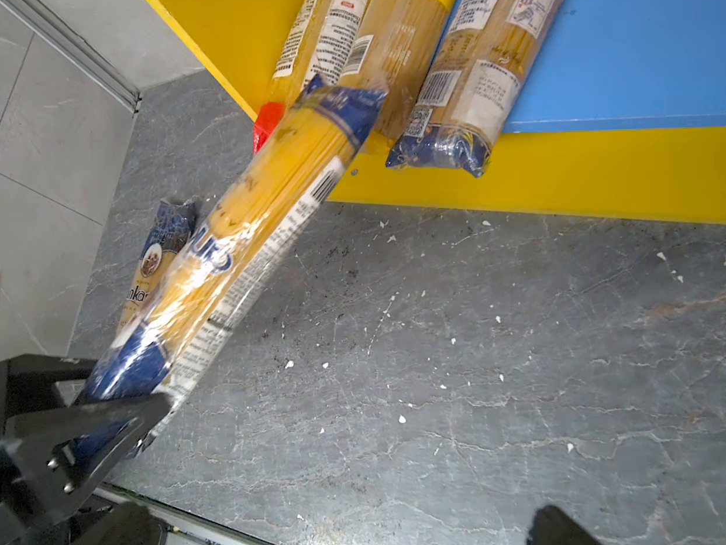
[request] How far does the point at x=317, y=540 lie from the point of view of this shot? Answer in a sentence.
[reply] The camera is separated from the point at x=317, y=540 by 16.3 in.
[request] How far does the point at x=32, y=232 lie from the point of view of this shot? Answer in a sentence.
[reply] The camera is separated from the point at x=32, y=232 by 27.9 in.
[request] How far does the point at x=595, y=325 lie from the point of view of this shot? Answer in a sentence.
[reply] The camera is separated from the point at x=595, y=325 by 15.1 in.
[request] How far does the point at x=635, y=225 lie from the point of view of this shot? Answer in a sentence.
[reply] The camera is separated from the point at x=635, y=225 by 15.8 in.
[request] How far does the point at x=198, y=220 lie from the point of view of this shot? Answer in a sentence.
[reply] The camera is separated from the point at x=198, y=220 by 25.5 in.
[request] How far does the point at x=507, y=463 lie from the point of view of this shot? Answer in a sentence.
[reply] The camera is separated from the point at x=507, y=463 by 14.7 in.
